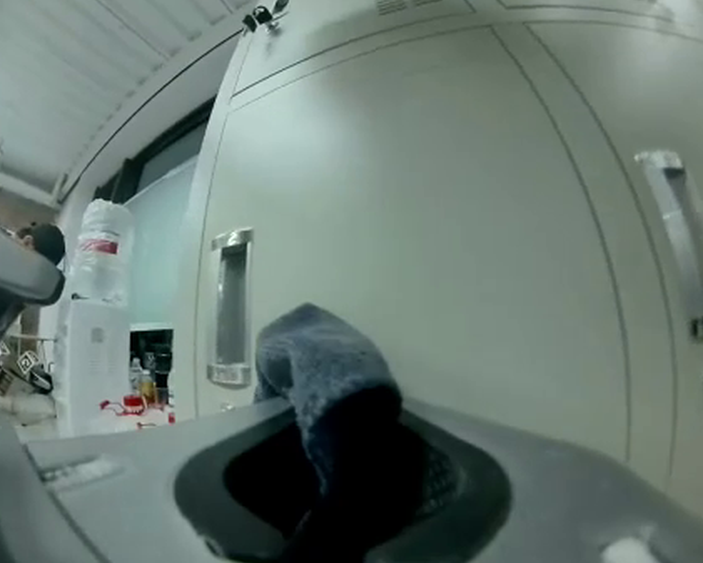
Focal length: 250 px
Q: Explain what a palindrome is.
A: A palindrome is a word or phrase that reads the same forwards and backwards, such as "level".
Q: is the point at (411, 383) more distant from the lens than the point at (329, 129)
(yes/no)
A: no
Q: Less than 10 centimetres from the camera: is that where the door near (481, 207) is? (yes/no)
A: no
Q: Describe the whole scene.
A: A grey, fuzzy piece of cloth sticks up from a dark opening in a grey surface in the foreground. Behind it is a large pale cabinet with metal handles. To the left are a water dispenser, some small bottles and a few red items, beneath a white ceiling.
Q: Which one's further back, the point at (496, 253) or the point at (231, 167)? Answer in a sentence.
A: Ranking the point at (496, 253) and the point at (231, 167) by depth, the farther comes out as the point at (231, 167).
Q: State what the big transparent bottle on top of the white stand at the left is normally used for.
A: Supplying drinking water
Q: What's the distance to the point at (541, 360) from the camera position? Answer in a sentence.
A: The point at (541, 360) sits 10 centimetres from the camera.
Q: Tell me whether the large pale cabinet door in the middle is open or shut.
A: Shut
